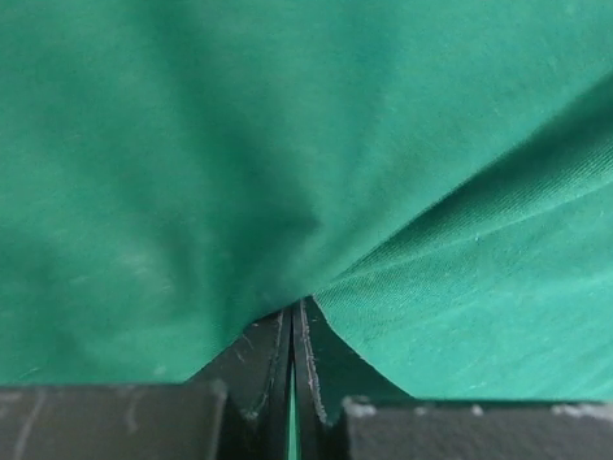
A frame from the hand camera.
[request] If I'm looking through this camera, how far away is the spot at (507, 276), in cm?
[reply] Close to 16.4 cm.
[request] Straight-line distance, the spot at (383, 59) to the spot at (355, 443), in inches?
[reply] I get 3.5 in.
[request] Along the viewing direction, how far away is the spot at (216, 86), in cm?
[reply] 10.1 cm from the camera.
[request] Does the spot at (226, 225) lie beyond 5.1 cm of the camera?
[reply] Yes
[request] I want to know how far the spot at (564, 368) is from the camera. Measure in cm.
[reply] I'd say 22.4 cm.
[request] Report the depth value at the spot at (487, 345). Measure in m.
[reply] I'd estimate 0.193 m.
